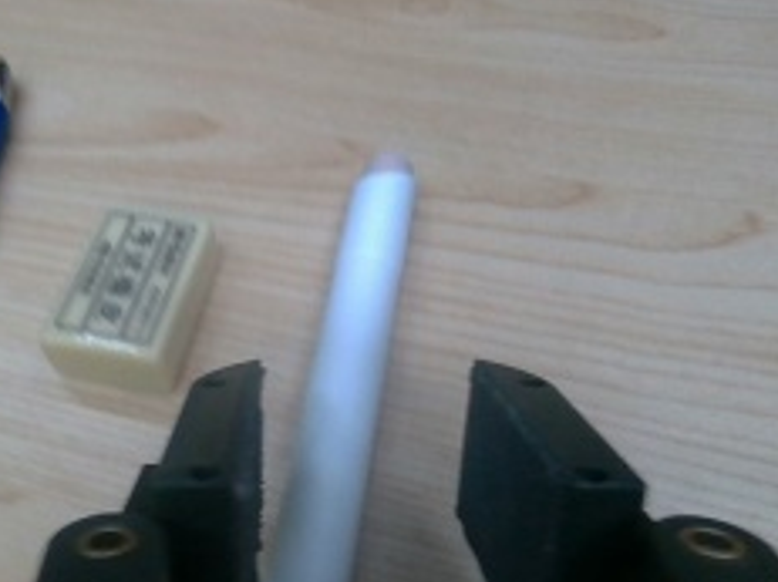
**Question:** With the gripper camera view in mind, would the eraser be narrower than 5 cm? Yes or no?
**Answer:** Yes

**Question:** Keeping the camera still, which direction would the eraser have to move to be centred left-to-right in the image? Answer left or right.
**Answer:** Right

